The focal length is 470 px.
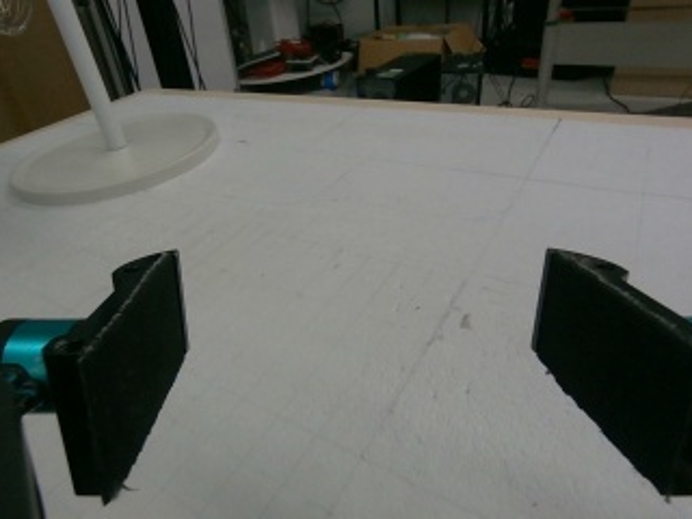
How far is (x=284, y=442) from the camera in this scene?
18.7 cm

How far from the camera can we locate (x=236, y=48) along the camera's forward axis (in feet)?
9.467

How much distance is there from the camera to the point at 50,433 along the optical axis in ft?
0.645

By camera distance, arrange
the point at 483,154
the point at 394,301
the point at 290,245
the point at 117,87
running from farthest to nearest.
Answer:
the point at 117,87, the point at 483,154, the point at 290,245, the point at 394,301

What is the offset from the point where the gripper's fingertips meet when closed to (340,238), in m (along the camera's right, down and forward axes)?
(-0.004, -0.020, 0.194)

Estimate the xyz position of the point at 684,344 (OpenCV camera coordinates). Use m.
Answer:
(0.046, 0.012, 0.068)

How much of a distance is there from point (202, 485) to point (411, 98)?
180.4 cm

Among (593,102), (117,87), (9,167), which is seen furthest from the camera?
(593,102)

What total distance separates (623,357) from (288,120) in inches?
19.10

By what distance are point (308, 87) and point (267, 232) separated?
275.5cm

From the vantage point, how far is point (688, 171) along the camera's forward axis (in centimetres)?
33.7

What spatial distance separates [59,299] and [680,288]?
34.4 centimetres

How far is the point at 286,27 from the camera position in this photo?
9.910ft

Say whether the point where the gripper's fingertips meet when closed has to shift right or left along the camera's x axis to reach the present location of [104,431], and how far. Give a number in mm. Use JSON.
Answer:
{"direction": "left", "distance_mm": 35}

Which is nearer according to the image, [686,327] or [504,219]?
[686,327]

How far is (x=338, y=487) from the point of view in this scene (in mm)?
170

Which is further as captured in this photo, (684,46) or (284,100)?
(684,46)

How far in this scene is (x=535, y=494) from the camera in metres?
0.164

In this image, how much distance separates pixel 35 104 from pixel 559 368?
80.25 inches

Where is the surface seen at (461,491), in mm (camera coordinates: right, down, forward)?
(40, 81, 166)

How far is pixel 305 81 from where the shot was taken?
2.888m

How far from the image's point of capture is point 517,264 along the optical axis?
269 millimetres

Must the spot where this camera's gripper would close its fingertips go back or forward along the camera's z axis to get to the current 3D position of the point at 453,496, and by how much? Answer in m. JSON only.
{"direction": "forward", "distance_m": 0.052}

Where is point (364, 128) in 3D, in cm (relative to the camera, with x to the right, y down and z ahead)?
(1.8, -13.0, 46.9)

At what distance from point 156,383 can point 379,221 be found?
248 mm

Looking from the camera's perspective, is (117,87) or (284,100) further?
(117,87)

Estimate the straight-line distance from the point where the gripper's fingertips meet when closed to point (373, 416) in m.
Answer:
0.100
